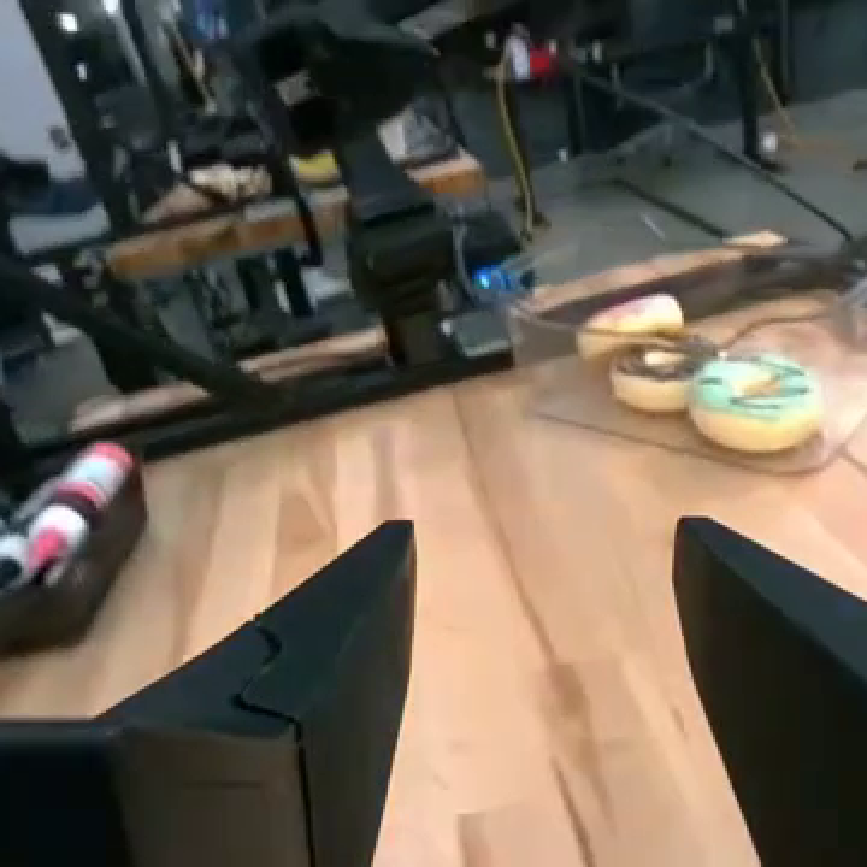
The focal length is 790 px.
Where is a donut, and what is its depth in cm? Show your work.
Location: (757, 396)
Opposite edges: (689, 403), (822, 403)
Size in the image = 822 - 689 = 133 px
Real size ≈ 7.9 cm
Distance = focal length * real size / size in the image = 790 * 7.9 / 133 = 46.9 cm
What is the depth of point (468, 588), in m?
0.433
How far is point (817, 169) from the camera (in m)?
4.278
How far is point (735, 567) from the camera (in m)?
0.087
